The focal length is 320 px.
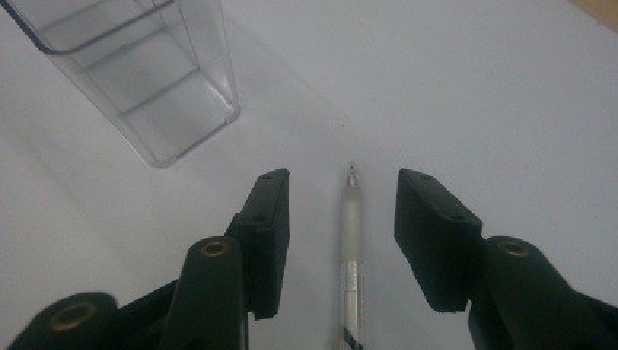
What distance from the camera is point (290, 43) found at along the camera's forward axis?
8.45 inches

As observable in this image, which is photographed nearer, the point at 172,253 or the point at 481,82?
the point at 172,253

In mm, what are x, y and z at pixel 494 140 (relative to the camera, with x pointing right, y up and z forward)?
(119, 22, 202)

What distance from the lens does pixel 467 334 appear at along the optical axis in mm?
155

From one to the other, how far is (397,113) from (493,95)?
73 mm

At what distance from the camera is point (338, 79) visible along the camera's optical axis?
0.679ft

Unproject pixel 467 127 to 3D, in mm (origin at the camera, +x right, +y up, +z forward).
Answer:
(102, 30, 203)

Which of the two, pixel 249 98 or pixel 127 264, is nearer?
pixel 127 264

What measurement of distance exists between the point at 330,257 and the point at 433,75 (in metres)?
0.144

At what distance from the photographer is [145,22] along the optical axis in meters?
0.099

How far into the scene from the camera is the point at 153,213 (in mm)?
162

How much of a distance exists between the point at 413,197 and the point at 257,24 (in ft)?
0.602

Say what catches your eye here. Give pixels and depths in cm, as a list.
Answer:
- pen (350, 248): 16.1 cm

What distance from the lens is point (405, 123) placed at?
20.0 centimetres

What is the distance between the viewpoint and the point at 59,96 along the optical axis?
182 mm

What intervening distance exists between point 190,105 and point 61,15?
0.138m

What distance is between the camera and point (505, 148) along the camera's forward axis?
0.201 meters

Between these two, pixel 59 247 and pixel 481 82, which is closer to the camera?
pixel 59 247
